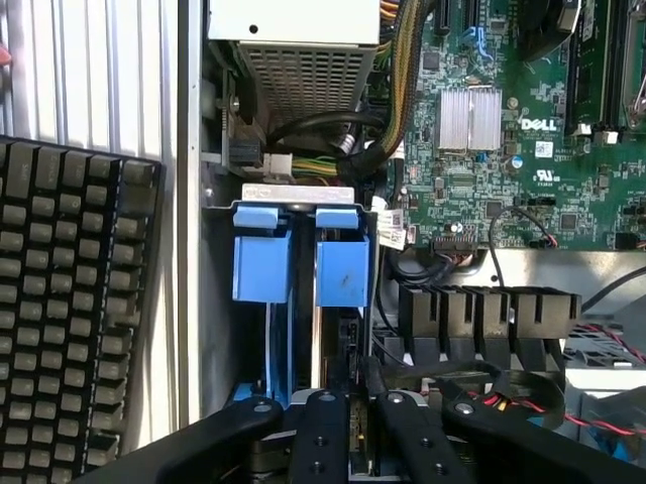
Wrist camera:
(1) By what amount is the spot at pixel (508, 334) deeper than the spot at pixel (350, 278)? (Unit: millimetres)
Solution: 69
(2) Depth-wise, the silver heatsink at (469, 115) or the disk at (341, 274): which comes first?
Solution: disk
(3) Less than 400 millimeters between the lens and the spot at pixel (473, 295)? Return a boolean.
Solution: True
(4) Find the distance between the spot at pixel (405, 408) and the camera. (Unit: millimetres)
Solution: 101
(5) How far is the spot at pixel (473, 295) from the disk at (341, 274)? (Unit: millimetres)
Solution: 106
(6) Work out how far the spot at pixel (527, 76) is from the camera's viewpoint. (Unit: millimetres)
Solution: 291
